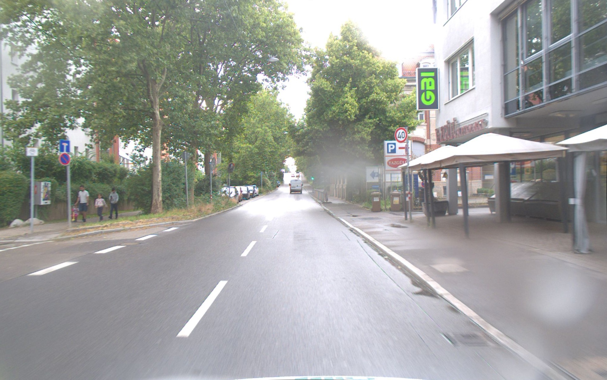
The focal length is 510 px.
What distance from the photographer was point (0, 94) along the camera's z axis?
29.7 metres

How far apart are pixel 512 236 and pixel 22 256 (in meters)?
12.0

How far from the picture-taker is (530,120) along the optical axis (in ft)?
55.7

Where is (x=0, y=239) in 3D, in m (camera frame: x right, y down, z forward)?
(-10.10, 1.65, 16.73)

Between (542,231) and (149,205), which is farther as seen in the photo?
(149,205)

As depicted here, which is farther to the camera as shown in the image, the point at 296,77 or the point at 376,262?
the point at 296,77

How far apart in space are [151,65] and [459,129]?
41.7 ft

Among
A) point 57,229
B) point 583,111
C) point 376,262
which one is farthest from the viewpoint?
point 57,229

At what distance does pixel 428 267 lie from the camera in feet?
30.1

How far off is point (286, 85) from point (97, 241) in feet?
88.0

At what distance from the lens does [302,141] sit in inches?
1616

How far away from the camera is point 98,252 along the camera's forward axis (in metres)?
11.7

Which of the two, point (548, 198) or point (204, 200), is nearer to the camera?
point (548, 198)

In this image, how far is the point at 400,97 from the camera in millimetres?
41721

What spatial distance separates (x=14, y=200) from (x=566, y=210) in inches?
886

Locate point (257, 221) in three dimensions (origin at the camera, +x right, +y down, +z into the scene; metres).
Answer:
(-2.24, 1.43, 22.40)

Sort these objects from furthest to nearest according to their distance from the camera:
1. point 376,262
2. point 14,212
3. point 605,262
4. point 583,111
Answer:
point 14,212
point 583,111
point 376,262
point 605,262

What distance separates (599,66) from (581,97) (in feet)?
5.14

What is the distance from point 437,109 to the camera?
74.5 feet

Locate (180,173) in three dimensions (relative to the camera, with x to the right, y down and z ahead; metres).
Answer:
(-6.53, -0.65, 25.99)

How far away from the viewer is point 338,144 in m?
38.8

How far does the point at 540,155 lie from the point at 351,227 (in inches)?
306

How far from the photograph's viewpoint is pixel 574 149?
10212 millimetres
